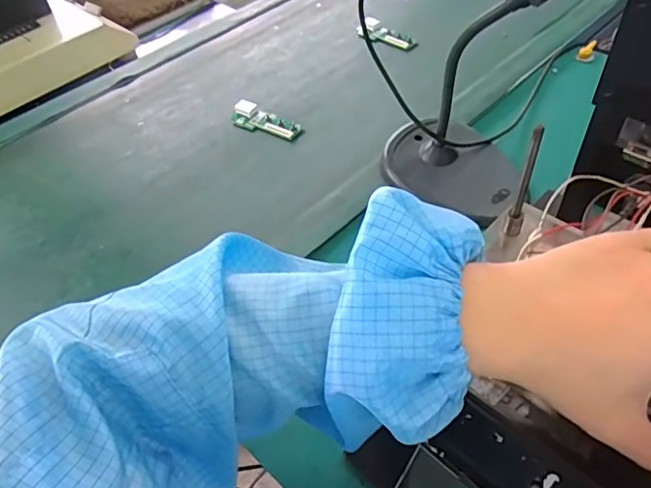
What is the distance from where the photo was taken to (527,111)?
659 millimetres

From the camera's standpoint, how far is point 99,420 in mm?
224

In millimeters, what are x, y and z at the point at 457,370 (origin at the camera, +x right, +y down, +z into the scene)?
(57, 55, 234)

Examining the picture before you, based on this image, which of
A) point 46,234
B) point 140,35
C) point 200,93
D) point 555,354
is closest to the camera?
point 555,354

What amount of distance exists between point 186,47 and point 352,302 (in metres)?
0.772

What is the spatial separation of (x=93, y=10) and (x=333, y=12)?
412 millimetres

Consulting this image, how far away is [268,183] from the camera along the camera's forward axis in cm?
61.7

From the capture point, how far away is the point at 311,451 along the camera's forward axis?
0.388 metres

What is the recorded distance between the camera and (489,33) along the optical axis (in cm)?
78.6

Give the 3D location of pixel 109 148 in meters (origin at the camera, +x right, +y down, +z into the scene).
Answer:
(-0.267, -0.119, 0.670)

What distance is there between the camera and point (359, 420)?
268 mm

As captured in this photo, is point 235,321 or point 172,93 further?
point 172,93

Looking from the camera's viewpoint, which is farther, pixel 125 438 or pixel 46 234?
pixel 46 234

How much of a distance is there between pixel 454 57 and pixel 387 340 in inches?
13.98

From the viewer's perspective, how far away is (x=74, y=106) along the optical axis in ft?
2.501

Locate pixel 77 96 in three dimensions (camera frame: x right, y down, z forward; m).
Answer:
(-0.358, -0.213, 0.782)

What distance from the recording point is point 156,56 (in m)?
0.869

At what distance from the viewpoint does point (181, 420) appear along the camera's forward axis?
246 millimetres

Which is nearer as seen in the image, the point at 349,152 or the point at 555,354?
the point at 555,354

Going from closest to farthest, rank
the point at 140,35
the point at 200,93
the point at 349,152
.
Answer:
1. the point at 349,152
2. the point at 200,93
3. the point at 140,35

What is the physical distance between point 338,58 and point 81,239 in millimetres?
439

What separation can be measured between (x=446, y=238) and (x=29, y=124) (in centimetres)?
70.3

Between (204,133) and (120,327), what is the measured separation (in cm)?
47.9
